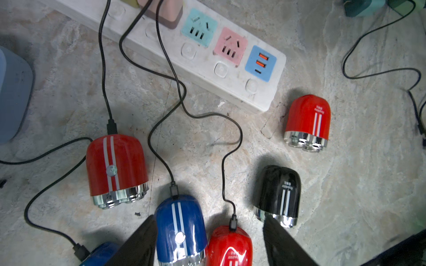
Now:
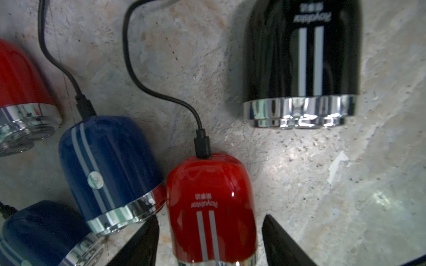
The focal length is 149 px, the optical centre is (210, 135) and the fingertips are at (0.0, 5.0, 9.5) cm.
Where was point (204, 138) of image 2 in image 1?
[235, 220]
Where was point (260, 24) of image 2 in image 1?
[269, 179]
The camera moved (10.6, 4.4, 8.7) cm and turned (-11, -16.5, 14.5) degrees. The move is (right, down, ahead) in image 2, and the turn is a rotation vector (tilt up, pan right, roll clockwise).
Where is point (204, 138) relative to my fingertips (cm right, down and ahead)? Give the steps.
Same point in image 1: (235, 220)
Lens distortion: small
With the camera's turn undone = (235, 220) rotated by (11, 16.5, -14.5) degrees = (296, 178)
Shift in x = 296 - 204 = 92 px
Pixels from centre = 296 - 210 = 86 px
Depth = (focal length × move right - pixels from centre × move ahead) / shift = (149 × 10.6 - 86 × 8.7) / 92 = (1579.4 - 748.2) / 92 = 831.2 / 92 = 9.0 cm
Right of the camera = (x - centre x) × depth / focal length = (204 - 210) × 9.0 / 149 = -0.4 cm
Down from the camera = (y - centre y) × depth / focal length = (138 - 135) × 9.0 / 149 = 0.2 cm
Offset = (right, down, depth) - fingertips = (-0.4, 0.2, 9.0) - (0.0, 5.0, 9.5) = (-0.4, -4.8, -0.5) cm
Between the fingers? no
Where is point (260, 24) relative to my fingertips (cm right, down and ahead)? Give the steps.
Same point in image 1: (269, 179)
Lens distortion: small, but non-square pixels can throw off triangulation
Depth by eye ≈ 7.5 cm
Right of the camera ≈ 2.6 cm
Down from the camera ≈ -5.3 cm
Offset = (right, down, depth) - fingertips = (2.6, -5.3, 7.5) - (0.0, 5.0, 9.5) = (2.6, -10.3, -2.0) cm
Between the fingers? no
